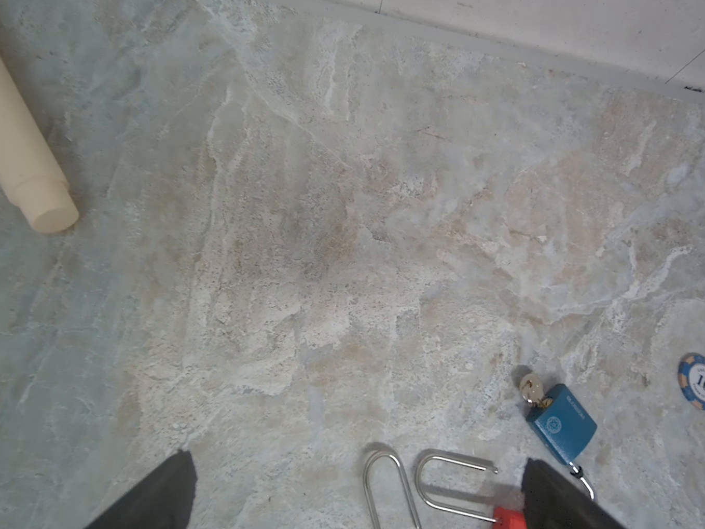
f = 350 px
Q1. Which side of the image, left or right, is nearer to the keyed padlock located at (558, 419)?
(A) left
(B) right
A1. B

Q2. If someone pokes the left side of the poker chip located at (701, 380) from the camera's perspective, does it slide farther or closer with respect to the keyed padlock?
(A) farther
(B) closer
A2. A

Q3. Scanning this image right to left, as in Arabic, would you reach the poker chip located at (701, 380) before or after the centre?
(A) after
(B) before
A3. B

